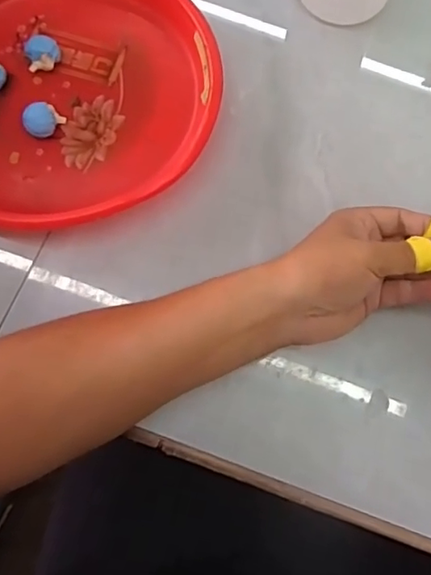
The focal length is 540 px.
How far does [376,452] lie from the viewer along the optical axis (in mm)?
411

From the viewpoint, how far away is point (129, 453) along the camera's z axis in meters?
0.634

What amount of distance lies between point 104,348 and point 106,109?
0.213m

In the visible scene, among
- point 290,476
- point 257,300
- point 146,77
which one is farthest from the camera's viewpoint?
point 146,77

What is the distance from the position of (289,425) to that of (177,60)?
1.036ft

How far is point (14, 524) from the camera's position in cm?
110.1

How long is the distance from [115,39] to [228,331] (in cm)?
29.1

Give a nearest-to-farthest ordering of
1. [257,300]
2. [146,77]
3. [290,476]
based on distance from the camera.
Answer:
[257,300], [290,476], [146,77]

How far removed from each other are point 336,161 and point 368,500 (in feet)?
0.861

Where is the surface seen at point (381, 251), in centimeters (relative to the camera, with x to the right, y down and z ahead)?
(11.4, -2.5, 35.6)

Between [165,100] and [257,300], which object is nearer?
[257,300]

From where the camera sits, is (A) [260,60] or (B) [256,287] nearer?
(B) [256,287]

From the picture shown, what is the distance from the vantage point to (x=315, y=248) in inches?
14.31

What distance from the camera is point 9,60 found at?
0.461 metres

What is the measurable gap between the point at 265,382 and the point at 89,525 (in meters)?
0.294

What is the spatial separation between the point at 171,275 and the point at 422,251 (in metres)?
0.194

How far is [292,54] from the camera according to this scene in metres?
0.454

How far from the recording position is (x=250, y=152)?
0.449m

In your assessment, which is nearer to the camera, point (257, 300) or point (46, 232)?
point (257, 300)

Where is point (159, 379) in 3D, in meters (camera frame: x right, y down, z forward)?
(-0.034, 0.056, 0.368)

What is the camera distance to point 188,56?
1.485ft

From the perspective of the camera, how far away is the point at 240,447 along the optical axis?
0.418 m

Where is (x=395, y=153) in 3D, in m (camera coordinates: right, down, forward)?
(0.160, -0.119, 0.447)
